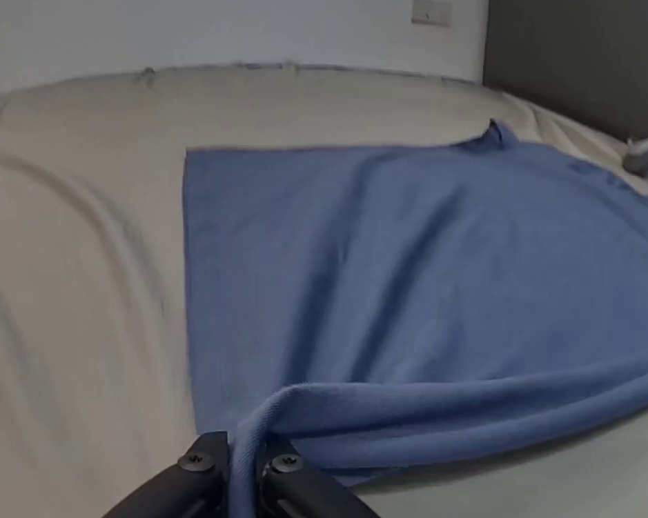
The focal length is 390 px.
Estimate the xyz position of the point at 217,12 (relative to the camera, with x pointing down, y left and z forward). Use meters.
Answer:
(-0.847, 0.320, 1.135)

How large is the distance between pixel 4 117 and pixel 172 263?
0.869 meters

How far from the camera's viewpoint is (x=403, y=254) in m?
0.300

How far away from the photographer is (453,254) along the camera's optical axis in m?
0.311

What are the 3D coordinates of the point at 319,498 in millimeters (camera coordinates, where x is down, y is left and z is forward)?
(50, -1, 73)

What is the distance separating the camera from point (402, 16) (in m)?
1.284

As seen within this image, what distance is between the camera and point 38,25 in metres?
0.959

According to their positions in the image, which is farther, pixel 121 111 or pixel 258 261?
pixel 121 111

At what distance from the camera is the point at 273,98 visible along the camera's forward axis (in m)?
0.789

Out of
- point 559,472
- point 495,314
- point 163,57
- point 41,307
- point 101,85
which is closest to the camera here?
point 559,472

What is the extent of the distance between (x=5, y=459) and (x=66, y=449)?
0.034 meters

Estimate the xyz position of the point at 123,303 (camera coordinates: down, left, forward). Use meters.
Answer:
(0.030, 0.131, 0.233)

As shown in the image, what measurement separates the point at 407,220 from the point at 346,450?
0.234 metres

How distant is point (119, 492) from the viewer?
0.441ft

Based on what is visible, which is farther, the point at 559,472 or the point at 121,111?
the point at 121,111

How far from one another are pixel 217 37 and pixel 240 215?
3.763ft

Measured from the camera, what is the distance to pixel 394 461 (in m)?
0.148

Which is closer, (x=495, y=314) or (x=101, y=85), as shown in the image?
(x=495, y=314)

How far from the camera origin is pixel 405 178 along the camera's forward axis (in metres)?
0.421

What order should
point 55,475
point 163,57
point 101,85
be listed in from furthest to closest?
point 163,57 > point 101,85 > point 55,475

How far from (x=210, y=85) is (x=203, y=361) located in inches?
35.45

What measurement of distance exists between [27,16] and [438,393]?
159.4 cm

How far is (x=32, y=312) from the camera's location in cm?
21.2
